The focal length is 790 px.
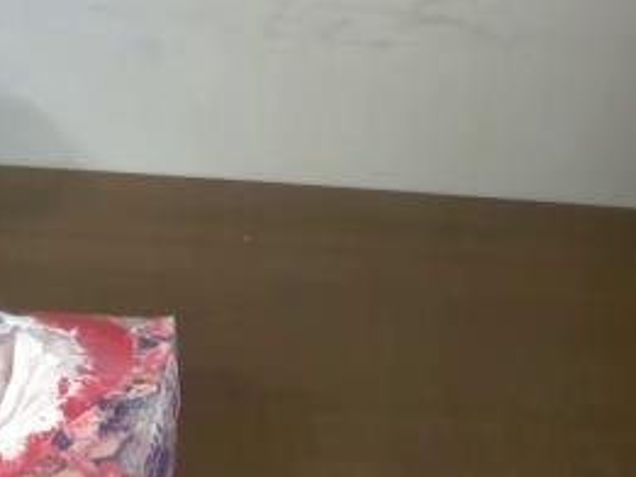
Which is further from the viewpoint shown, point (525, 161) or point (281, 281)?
point (525, 161)

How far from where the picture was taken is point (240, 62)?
590mm

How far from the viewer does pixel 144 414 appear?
285 millimetres

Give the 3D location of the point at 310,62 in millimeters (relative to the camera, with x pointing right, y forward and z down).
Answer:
(-7, 592, -130)

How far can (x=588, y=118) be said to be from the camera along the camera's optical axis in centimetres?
61.8

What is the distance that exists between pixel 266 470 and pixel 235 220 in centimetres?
25.8

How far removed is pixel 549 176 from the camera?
64.1 cm

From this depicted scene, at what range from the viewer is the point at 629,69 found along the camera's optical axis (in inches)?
23.67

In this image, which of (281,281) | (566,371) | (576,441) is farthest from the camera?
(281,281)

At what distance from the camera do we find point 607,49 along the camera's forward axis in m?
0.594

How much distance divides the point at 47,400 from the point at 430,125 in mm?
413

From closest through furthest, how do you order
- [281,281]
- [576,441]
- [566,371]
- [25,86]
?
[576,441] → [566,371] → [281,281] → [25,86]

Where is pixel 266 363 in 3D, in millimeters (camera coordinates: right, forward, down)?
(-28, 418, 67)

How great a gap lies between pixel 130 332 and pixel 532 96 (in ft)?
1.294

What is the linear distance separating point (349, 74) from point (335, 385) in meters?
0.275

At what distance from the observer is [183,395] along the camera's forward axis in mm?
387

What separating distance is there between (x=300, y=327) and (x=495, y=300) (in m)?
0.132

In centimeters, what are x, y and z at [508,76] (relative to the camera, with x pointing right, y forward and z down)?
(13.9, 60.1, -11.9)

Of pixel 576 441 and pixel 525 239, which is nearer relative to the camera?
pixel 576 441

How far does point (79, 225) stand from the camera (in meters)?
0.540

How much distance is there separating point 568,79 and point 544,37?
3.8cm

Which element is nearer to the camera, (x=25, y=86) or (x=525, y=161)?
(x=25, y=86)

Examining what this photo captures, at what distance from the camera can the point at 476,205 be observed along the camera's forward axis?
2.096 ft
